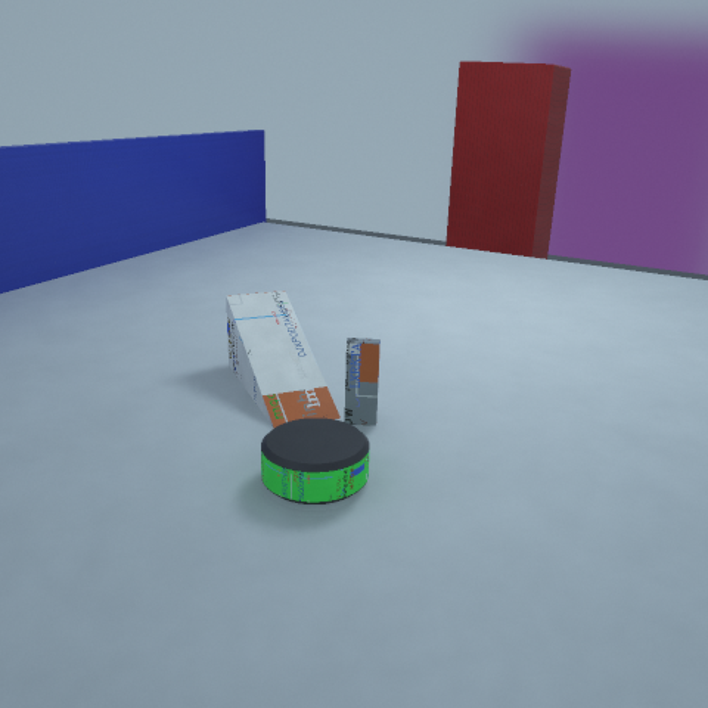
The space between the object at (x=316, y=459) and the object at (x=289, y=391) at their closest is 52 mm.
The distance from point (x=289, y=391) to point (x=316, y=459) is 166 mm.
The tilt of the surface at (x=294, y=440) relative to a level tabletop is 0 degrees.
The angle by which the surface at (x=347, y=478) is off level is 90 degrees.
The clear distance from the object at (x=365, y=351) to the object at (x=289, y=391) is 4 mm.
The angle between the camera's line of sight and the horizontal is 21 degrees.
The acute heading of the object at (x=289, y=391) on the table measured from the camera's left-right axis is 67 degrees.
